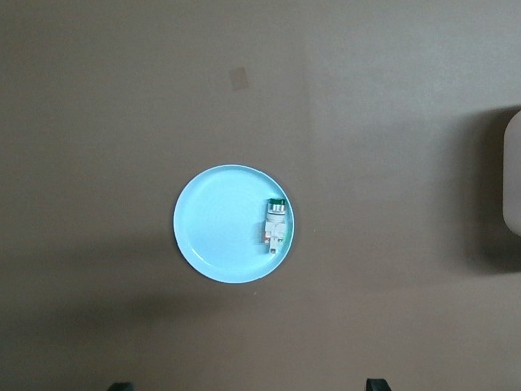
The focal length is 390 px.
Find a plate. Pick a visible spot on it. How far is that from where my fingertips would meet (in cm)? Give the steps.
Where the fingertips would meet: pixel (252, 389), depth ≈ 16.4 cm
Plate: pixel (220, 207), depth ≈ 60.8 cm
Ahead = object depth - fingertip depth = 60.8 - 16.4 = 44.4 cm
Right of the fingertips ≈ -7.7 cm
Down from the fingertips ≈ -11.5 cm
Straight-line distance = √(ahead² + right² + down²) = √(44.4² + (-7.7)² + (-11.5)²) = 46.5 cm
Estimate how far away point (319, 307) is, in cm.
64.6
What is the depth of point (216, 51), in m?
0.558
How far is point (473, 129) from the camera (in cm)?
58.0
